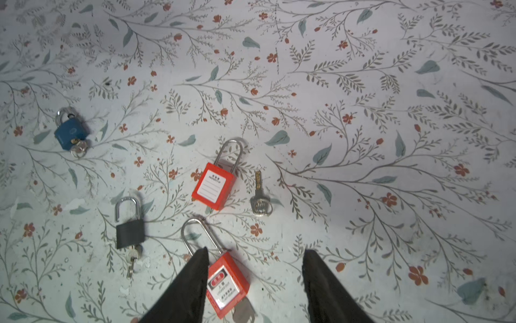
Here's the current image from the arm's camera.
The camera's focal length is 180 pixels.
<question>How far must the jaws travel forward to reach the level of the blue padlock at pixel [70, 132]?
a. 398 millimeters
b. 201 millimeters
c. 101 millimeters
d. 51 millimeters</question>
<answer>b</answer>
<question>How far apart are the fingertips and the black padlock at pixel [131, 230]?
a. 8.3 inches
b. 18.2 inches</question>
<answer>a</answer>
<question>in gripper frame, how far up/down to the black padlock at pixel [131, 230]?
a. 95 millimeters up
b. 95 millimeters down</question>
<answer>b</answer>
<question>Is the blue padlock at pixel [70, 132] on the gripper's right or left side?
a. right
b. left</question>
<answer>b</answer>
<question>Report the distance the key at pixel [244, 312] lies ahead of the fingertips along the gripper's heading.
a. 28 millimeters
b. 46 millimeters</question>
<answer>b</answer>
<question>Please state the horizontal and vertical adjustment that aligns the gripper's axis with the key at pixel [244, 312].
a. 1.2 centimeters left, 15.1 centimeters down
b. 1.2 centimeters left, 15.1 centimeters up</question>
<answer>a</answer>
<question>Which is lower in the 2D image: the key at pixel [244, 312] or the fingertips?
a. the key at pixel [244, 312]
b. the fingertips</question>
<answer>a</answer>
